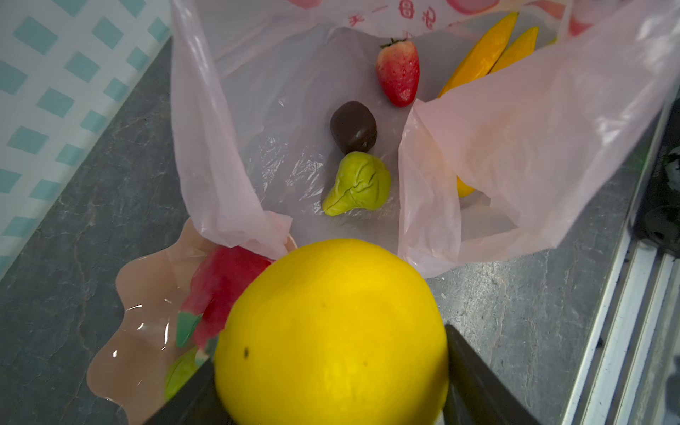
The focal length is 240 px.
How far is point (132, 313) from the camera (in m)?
0.265
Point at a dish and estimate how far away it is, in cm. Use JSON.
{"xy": [140, 294], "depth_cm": 26.6}
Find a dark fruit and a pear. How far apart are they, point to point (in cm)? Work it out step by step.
Dark fruit: pixel (353, 126), depth: about 28.7 cm
Pear: pixel (358, 184), depth: about 26.5 cm
Difference across the image: about 6.7 cm
Depth difference = 28.7 - 26.5 = 2.2 cm
Straight-line distance = sqrt(difference across the image^2 + depth difference^2) = sqrt(6.7^2 + 2.2^2) = 7.1 cm
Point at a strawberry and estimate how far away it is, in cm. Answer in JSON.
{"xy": [398, 72], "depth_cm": 31.2}
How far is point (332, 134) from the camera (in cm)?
30.6
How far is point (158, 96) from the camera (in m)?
0.373
